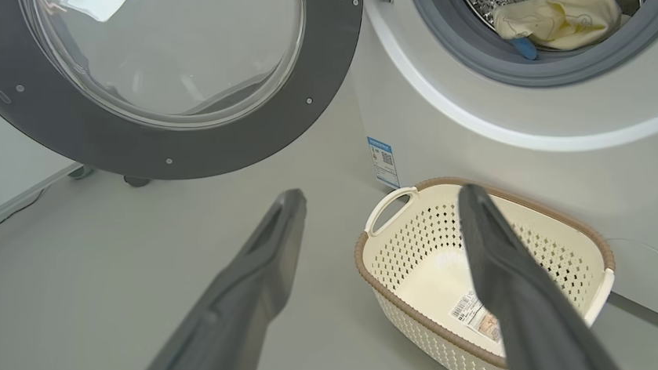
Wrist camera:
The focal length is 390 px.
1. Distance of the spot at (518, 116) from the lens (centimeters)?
44.2 cm.
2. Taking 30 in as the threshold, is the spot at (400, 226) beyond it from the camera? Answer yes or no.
No.
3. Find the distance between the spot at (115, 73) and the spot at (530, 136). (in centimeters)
47.2 cm.
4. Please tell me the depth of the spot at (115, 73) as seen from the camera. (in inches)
16.5 in.
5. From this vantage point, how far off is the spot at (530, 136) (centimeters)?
44.1 cm.
